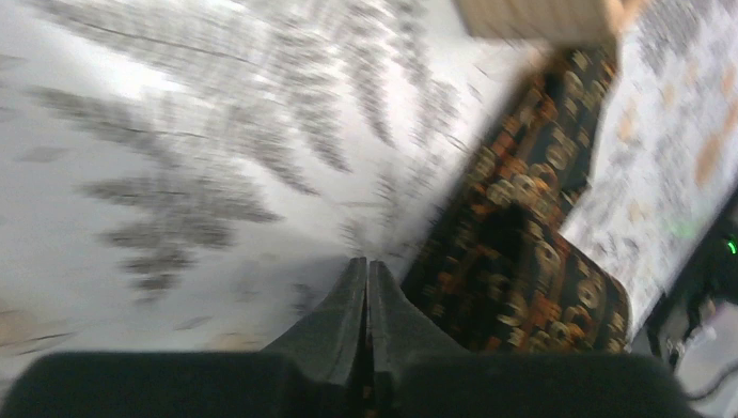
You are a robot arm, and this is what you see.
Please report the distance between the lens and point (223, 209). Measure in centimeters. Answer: 12.0 centimeters
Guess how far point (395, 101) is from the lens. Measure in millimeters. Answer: 143 millimeters
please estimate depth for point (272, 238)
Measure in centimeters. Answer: 13.2 centimeters
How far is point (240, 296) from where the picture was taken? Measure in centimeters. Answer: 13.1 centimeters
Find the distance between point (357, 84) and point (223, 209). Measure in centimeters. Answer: 5.1 centimeters
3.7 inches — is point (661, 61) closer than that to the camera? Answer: no
